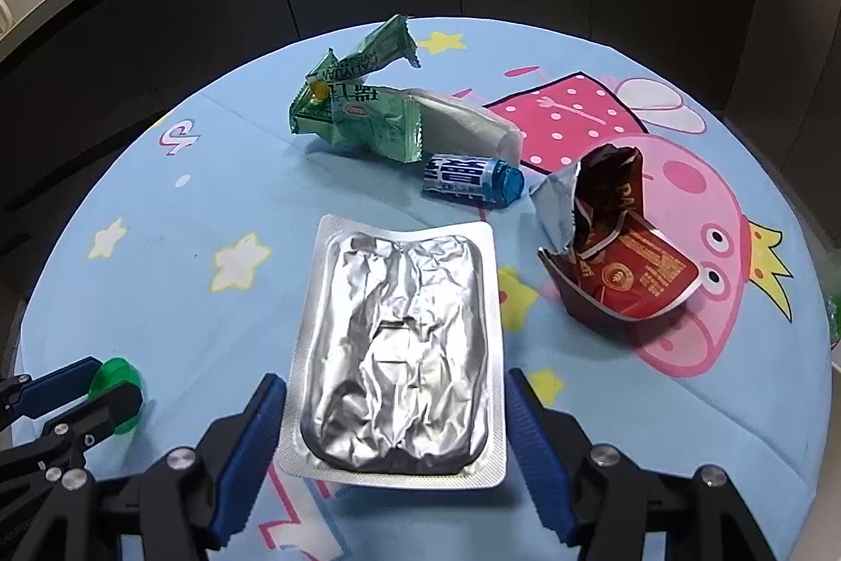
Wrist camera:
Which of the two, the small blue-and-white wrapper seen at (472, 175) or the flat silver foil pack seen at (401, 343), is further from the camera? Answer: the small blue-and-white wrapper
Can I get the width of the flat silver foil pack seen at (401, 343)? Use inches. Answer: 2.5 inches
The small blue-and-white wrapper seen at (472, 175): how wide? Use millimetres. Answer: 24 millimetres
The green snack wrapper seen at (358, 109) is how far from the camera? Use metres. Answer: 0.191 metres
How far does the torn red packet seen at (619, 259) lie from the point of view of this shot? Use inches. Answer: 6.0 inches
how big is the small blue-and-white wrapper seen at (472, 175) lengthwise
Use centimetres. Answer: 5.0 centimetres
